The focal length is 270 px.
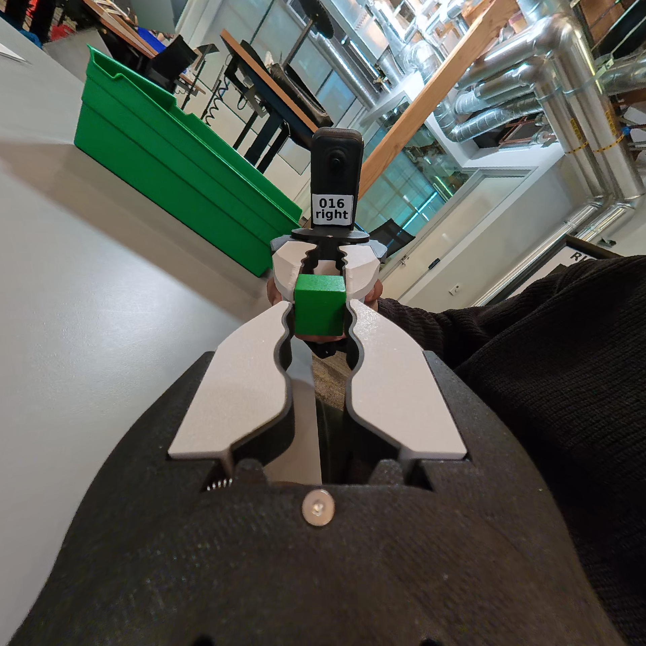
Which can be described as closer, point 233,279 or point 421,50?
point 233,279

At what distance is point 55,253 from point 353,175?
239 millimetres

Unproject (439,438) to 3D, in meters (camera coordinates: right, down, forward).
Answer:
(0.028, 0.028, 0.065)

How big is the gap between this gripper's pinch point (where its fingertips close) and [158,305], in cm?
16.2

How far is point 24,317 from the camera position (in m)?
0.151

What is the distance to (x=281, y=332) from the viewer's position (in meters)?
0.103

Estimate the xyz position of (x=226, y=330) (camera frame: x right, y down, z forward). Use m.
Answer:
(-0.095, 0.008, 0.268)

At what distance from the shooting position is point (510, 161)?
3.111m

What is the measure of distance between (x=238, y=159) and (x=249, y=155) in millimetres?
1261

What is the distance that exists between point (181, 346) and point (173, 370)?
2.6 cm

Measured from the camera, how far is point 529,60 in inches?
79.05

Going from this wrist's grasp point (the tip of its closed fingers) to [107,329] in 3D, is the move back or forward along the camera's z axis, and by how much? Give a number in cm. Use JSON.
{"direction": "forward", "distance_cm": 3.7}

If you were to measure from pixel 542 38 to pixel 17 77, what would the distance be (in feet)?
9.153

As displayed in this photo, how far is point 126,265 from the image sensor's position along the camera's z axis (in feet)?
0.777

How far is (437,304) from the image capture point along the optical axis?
3.172 m

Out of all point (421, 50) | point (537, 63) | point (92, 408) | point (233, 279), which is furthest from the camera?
point (421, 50)

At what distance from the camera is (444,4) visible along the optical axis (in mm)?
2396

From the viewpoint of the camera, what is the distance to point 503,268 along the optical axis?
118.21 inches

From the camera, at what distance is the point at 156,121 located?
1.012 ft

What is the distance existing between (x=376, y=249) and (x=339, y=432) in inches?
10.20

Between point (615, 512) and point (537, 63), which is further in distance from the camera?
point (537, 63)

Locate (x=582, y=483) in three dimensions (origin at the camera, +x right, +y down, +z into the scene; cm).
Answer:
(19.6, 12.1, 20.5)

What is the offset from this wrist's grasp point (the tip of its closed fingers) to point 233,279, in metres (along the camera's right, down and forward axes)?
(-0.117, -0.047, 0.213)

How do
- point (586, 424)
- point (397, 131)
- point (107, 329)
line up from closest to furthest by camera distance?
point (107, 329)
point (586, 424)
point (397, 131)

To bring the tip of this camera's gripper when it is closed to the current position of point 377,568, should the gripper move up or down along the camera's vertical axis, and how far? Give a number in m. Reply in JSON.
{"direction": "down", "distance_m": 0.048}

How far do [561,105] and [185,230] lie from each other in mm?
3059
